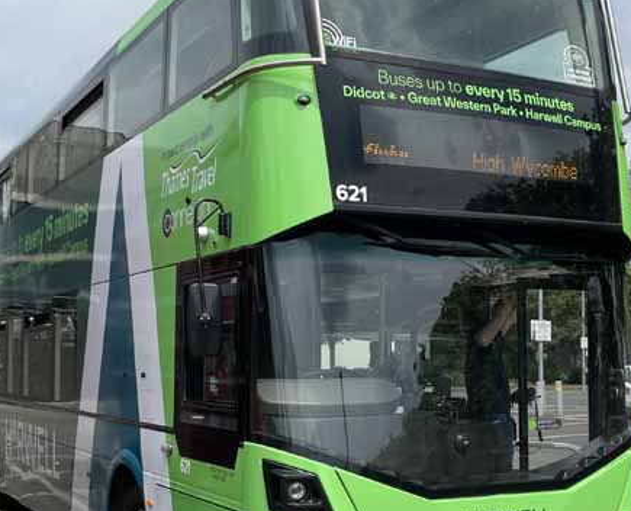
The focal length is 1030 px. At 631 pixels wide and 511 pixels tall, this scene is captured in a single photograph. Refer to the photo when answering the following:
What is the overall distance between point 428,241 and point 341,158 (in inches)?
26.9

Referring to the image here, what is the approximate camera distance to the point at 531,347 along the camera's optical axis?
6031 millimetres

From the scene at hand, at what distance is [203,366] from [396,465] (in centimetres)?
133

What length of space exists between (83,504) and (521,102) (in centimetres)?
492

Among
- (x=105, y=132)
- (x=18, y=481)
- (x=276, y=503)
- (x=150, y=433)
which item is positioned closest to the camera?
(x=276, y=503)

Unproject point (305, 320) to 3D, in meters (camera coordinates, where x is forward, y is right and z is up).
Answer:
(5.25, -0.05, -0.33)

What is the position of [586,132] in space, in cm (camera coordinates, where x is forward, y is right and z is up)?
(613, 160, 72)

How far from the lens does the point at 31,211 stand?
10.6 metres

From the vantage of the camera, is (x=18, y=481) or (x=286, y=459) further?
(x=18, y=481)

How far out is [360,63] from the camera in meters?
5.45

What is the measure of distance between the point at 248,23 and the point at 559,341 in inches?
102

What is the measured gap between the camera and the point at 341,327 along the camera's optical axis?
5.30 meters

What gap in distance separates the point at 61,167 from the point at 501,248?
510 cm

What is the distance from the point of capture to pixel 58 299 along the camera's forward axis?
9.33 meters

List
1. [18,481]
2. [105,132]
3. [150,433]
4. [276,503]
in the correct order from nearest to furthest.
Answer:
1. [276,503]
2. [150,433]
3. [105,132]
4. [18,481]

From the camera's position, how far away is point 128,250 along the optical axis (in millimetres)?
7417

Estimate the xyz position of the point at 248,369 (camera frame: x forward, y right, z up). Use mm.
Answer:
(5318, -344, -588)

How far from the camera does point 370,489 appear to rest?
5.12 m

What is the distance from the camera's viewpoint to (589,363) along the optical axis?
6129 millimetres

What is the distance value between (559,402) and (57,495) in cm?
515

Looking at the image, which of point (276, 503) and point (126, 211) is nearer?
point (276, 503)

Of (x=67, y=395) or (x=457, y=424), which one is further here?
(x=67, y=395)

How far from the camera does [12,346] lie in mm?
11303
